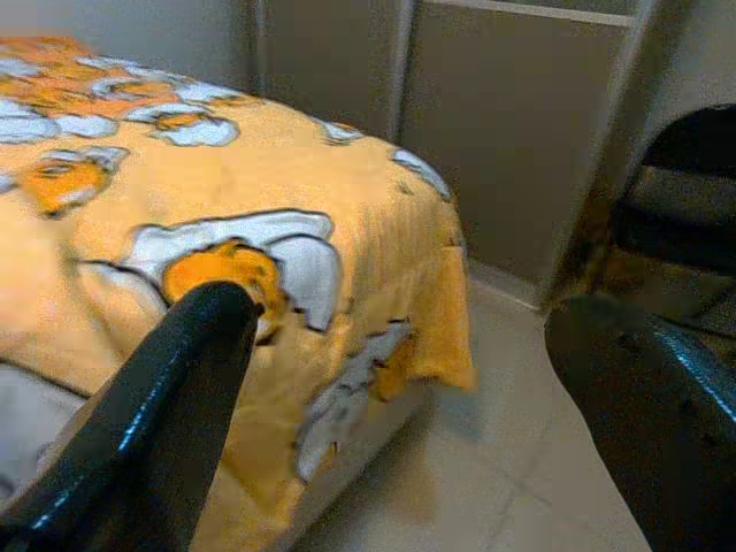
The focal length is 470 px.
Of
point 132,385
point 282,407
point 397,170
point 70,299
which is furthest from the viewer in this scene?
point 397,170

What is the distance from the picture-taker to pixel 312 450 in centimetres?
55.0

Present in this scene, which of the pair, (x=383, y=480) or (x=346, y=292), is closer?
(x=346, y=292)

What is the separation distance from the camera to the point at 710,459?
6.2 cm

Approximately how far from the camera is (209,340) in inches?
3.06

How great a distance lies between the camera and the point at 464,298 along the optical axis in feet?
2.44

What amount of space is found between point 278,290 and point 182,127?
37.8cm

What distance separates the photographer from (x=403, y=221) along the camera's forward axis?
0.64 metres

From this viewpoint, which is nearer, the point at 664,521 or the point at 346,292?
the point at 664,521

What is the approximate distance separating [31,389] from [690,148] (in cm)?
115.0

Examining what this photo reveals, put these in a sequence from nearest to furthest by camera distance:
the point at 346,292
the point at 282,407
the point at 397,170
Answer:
the point at 282,407 → the point at 346,292 → the point at 397,170

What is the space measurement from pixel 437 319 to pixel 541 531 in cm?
44.8

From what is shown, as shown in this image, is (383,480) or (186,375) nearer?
(186,375)

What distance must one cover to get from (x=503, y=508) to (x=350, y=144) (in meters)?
0.71

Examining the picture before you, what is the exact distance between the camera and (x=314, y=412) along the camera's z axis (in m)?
0.53

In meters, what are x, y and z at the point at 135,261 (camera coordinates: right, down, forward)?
(-0.208, -0.008, 0.416)

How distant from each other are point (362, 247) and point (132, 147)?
338mm

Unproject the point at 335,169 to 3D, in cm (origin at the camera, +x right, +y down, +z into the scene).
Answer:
(-4.4, -14.0, 64.7)

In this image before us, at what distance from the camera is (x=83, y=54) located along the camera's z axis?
3.696ft

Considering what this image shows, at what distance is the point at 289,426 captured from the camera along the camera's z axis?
0.49 metres

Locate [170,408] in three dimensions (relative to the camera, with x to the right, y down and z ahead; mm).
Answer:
(-27, 19, 63)

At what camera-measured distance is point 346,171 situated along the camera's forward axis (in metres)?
0.65

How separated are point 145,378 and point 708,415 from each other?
3.01 inches
